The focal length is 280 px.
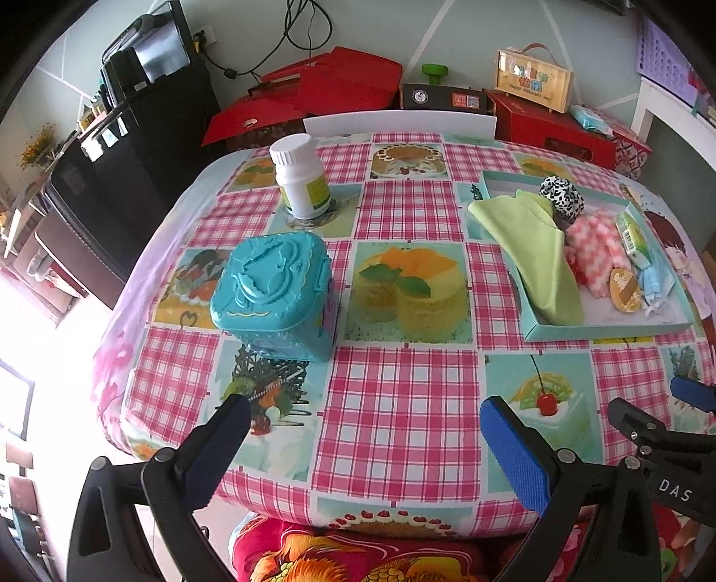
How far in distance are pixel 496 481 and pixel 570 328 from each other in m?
0.14

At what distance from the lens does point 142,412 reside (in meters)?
0.22

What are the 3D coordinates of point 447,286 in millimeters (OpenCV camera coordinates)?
(81, -27, 253)

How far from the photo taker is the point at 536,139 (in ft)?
1.42

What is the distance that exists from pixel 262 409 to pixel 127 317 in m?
0.27

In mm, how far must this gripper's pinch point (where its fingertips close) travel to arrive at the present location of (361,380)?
93

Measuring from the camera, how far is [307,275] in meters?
0.17

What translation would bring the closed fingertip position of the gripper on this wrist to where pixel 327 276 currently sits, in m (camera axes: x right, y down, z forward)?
(-0.023, -0.061, 0.055)

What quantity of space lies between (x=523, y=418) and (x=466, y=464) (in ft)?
0.20

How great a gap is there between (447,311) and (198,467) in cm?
22.4

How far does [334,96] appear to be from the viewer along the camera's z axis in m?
0.43

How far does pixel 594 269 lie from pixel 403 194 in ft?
0.84

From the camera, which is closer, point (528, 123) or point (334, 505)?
point (334, 505)

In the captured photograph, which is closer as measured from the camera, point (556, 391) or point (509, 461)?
point (509, 461)

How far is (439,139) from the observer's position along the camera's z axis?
40.5 cm

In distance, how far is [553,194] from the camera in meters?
0.23

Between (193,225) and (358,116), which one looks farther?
(358,116)

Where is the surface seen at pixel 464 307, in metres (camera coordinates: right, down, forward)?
(0.093, -0.007, 0.241)

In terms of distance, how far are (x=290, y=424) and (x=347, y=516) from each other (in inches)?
3.44

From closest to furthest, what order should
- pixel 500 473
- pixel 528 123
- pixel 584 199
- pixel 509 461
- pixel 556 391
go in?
1. pixel 509 461
2. pixel 500 473
3. pixel 556 391
4. pixel 584 199
5. pixel 528 123

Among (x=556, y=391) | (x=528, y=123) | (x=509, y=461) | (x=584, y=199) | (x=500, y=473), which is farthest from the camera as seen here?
(x=528, y=123)

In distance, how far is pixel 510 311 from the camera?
0.23m

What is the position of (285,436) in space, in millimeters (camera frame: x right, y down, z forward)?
(-62, 97, 200)

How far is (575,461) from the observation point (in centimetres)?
5.6

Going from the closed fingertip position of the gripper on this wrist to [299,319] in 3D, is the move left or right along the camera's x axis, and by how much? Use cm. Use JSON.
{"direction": "left", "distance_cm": 3.8}

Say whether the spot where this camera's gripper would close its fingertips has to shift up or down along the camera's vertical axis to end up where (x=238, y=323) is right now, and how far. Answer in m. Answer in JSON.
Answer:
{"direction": "up", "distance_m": 0.030}

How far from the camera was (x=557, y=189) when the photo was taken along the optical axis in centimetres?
21.3
